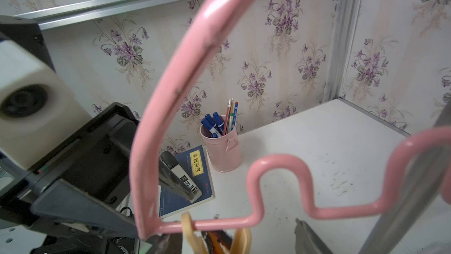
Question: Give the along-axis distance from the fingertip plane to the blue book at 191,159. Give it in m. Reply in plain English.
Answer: The along-axis distance from the fingertips to the blue book at 191,159 works out to 0.369 m.

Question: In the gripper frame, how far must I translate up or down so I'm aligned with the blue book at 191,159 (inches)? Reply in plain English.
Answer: The gripper's vertical error to the blue book at 191,159, expressed in its own frame, is 8.5 in down.

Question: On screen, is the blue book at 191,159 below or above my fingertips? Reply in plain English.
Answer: In the image, the blue book at 191,159 is above the fingertips.

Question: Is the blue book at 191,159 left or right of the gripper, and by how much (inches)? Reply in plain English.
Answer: The left-right offset of the blue book at 191,159 with respect to the end effector is 5.3 in to the left.

